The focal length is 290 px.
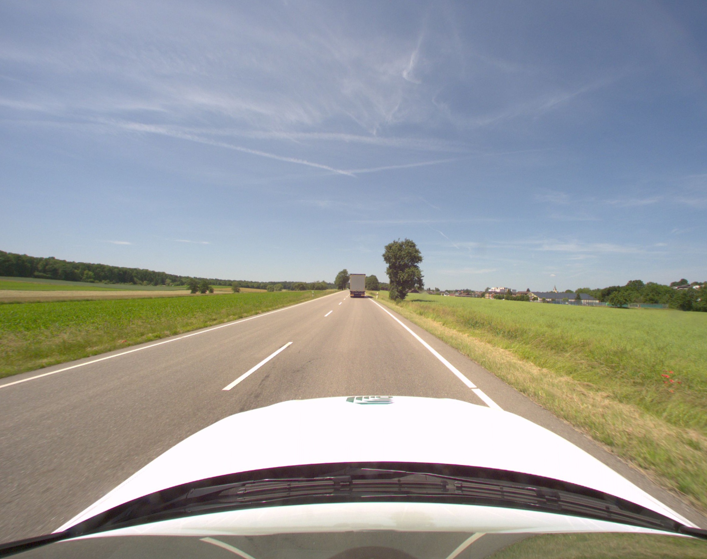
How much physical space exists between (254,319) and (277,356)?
934 centimetres

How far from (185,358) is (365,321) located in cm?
795

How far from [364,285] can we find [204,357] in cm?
4014

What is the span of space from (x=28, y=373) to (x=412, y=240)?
139 ft

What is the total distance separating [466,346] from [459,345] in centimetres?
22

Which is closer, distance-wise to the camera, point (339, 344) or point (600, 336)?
point (339, 344)

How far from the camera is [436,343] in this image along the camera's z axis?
7.70 metres

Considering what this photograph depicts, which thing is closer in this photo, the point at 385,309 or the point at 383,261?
the point at 385,309

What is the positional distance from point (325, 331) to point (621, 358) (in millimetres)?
8852

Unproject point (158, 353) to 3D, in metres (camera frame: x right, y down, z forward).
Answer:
(-4.86, 1.82, 7.37)

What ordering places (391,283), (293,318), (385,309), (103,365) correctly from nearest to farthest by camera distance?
(103,365)
(293,318)
(385,309)
(391,283)

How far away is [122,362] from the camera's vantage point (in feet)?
21.4

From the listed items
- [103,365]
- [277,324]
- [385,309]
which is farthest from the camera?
[385,309]

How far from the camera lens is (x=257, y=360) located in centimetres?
635

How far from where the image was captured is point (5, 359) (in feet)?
23.8

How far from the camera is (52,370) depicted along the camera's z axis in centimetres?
598

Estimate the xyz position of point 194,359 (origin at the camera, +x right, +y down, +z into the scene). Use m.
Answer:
(-3.59, 1.79, 6.66)

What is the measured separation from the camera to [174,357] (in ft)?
22.5

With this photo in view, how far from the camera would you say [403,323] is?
1224cm

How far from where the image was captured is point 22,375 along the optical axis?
5623mm

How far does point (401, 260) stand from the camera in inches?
1646

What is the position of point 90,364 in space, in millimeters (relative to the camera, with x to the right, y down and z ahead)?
(-5597, 1788, 6348)

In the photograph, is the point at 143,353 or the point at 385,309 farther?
the point at 385,309
